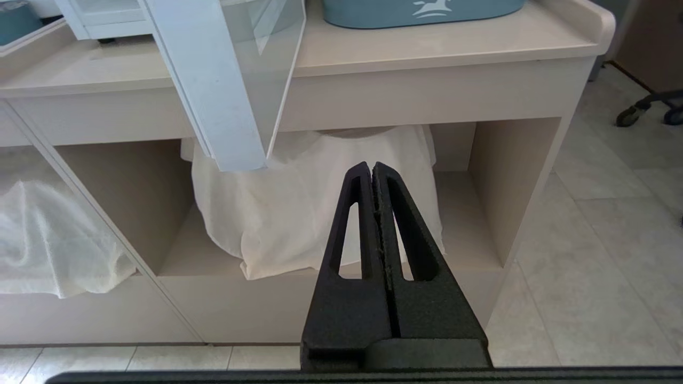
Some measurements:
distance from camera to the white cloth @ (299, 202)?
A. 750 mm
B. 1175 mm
A

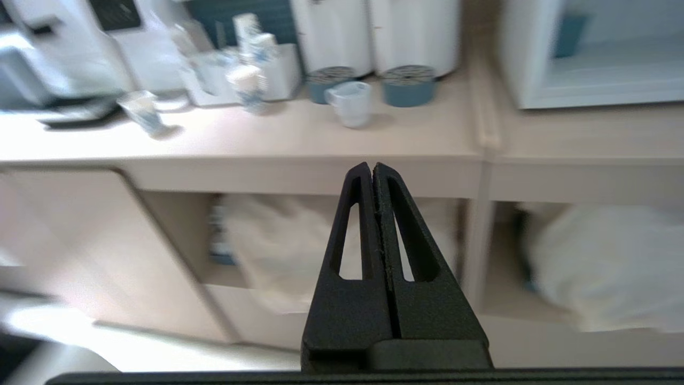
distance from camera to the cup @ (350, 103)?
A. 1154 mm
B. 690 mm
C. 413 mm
B

